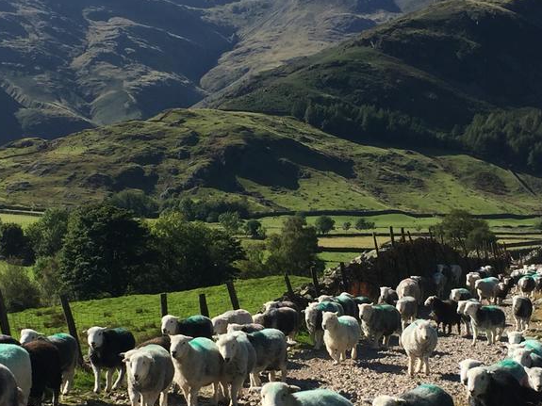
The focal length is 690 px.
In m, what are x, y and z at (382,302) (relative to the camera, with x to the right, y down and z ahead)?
(5.64, 5.18, 35.33)

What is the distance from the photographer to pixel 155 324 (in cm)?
2799

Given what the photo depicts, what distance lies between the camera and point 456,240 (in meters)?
79.8

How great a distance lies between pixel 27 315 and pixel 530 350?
90.0ft

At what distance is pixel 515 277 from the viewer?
5014 centimetres

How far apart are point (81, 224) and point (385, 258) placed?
2822 centimetres

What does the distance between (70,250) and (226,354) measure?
4481cm

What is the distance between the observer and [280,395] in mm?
9392

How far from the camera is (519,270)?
60.9 meters

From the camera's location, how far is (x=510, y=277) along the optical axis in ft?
169

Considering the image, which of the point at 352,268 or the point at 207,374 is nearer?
the point at 207,374

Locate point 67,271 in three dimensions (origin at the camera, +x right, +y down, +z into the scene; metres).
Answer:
(-17.51, 5.96, 57.66)

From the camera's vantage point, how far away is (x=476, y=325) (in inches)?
1098

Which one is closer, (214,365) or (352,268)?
(214,365)

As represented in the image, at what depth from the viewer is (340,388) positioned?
18632mm

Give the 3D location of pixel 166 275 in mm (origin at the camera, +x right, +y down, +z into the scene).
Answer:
(-9348, 6530, 60278)

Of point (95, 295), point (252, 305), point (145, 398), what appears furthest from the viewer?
point (95, 295)

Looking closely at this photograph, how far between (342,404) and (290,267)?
59.4 metres

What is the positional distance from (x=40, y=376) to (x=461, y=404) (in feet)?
30.6

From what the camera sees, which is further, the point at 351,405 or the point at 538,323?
the point at 538,323

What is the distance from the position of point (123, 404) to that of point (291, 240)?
60.8 m

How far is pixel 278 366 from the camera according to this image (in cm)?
1887

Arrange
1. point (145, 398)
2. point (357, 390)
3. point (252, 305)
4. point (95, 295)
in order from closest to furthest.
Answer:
point (145, 398) → point (357, 390) → point (252, 305) → point (95, 295)
